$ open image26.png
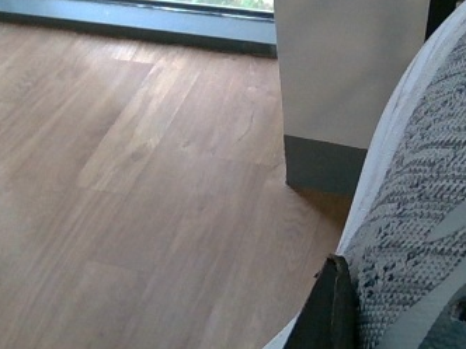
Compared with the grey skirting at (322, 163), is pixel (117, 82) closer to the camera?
no
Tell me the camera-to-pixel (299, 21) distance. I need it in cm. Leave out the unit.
65.1
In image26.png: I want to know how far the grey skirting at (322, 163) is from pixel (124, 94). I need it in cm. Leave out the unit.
48.3
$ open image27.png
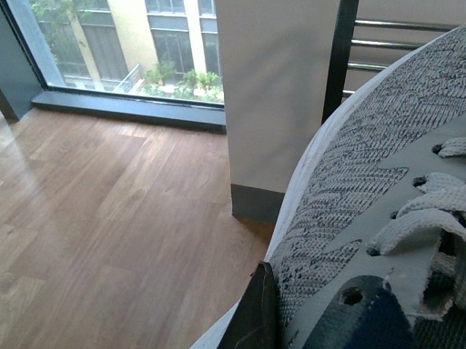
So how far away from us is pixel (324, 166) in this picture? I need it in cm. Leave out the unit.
11.5
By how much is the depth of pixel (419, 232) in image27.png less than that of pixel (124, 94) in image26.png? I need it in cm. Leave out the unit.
106.4
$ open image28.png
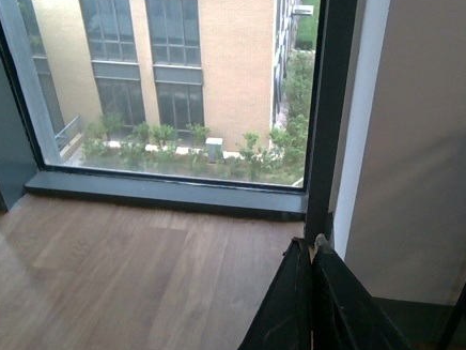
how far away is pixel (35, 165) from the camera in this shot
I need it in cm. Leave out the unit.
123.2
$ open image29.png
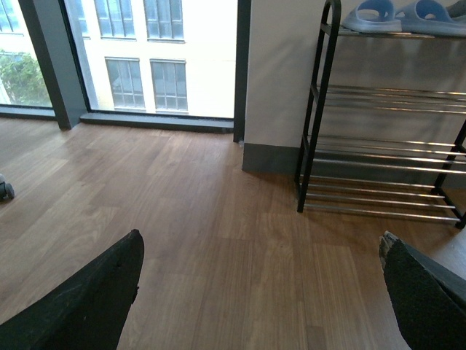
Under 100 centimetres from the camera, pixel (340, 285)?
yes
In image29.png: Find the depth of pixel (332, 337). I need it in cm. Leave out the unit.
59.4
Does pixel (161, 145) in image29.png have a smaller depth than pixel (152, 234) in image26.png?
no
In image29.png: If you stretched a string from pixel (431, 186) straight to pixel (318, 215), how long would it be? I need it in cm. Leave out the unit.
48.0
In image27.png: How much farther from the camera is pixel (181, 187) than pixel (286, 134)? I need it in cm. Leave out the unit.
32.8
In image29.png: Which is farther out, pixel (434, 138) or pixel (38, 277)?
pixel (434, 138)
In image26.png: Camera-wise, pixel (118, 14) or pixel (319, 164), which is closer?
pixel (319, 164)
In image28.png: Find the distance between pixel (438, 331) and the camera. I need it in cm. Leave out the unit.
76.1
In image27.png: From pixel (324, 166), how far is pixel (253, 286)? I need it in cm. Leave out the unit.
4.9
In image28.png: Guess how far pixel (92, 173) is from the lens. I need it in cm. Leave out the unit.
125.4
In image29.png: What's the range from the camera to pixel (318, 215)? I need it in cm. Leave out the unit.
91.0
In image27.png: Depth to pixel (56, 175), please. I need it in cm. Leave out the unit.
108.3
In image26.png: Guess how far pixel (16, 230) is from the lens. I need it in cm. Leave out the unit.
93.1
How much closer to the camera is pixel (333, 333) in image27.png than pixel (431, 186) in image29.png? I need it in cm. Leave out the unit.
98.1
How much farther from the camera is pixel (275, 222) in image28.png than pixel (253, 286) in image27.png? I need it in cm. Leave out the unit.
100.6
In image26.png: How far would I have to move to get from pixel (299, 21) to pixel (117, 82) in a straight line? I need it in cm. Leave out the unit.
60.6
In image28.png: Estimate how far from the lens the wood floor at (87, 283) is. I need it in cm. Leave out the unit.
94.9
